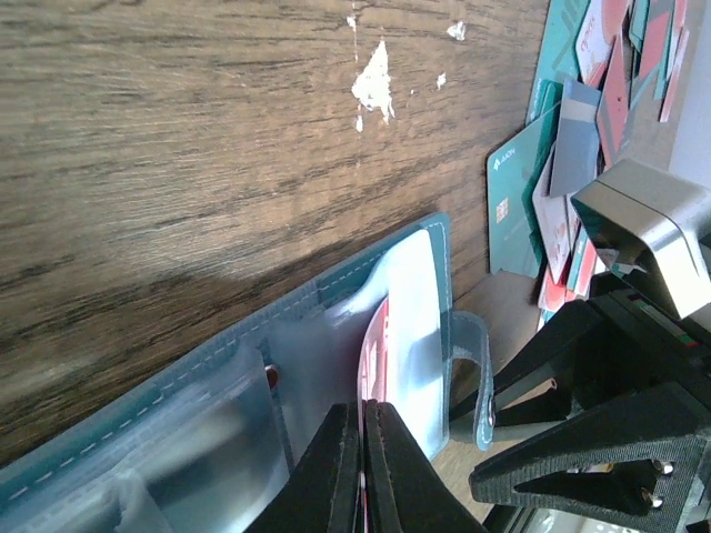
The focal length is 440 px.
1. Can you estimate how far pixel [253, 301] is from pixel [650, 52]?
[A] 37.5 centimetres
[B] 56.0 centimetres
A
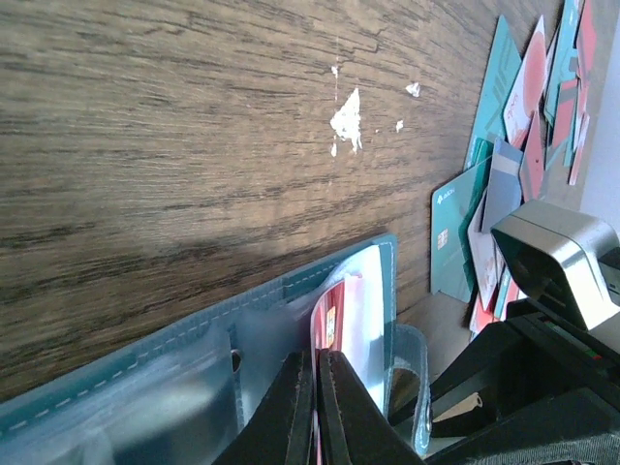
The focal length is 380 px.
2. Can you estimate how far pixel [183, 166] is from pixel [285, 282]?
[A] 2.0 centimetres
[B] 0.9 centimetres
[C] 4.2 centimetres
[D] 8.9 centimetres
C
